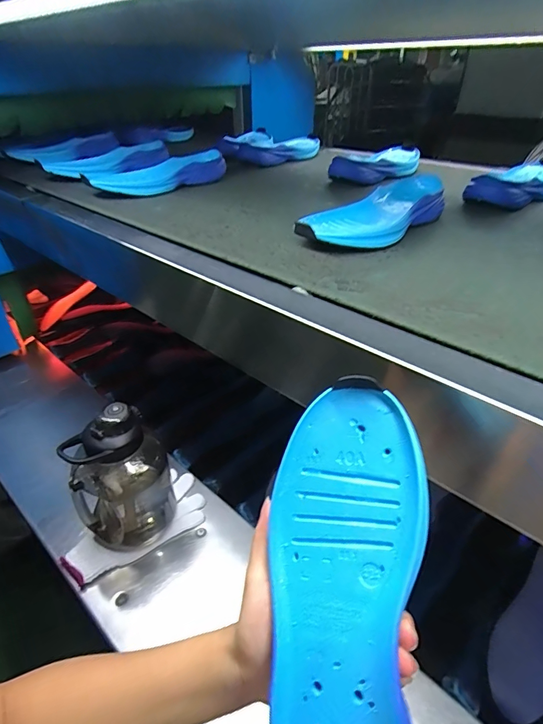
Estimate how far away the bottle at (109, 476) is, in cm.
58.9
